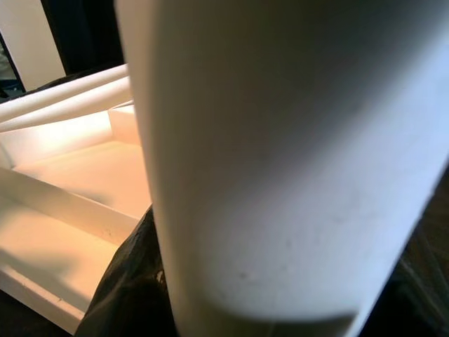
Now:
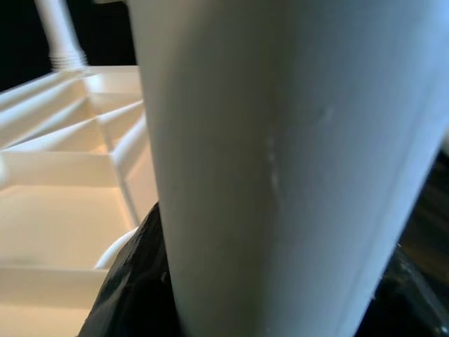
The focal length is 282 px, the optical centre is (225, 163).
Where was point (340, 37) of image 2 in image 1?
out of view
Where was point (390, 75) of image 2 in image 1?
out of view
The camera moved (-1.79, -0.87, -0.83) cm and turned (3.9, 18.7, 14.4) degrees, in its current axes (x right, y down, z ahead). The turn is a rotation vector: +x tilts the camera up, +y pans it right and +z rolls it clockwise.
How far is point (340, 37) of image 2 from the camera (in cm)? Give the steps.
Same point in image 1: out of view, so can't triangulate
Depth ≈ 3.8 cm
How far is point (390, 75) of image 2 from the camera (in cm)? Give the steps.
Same point in image 1: out of view, so can't triangulate
Depth ≈ 4.1 cm
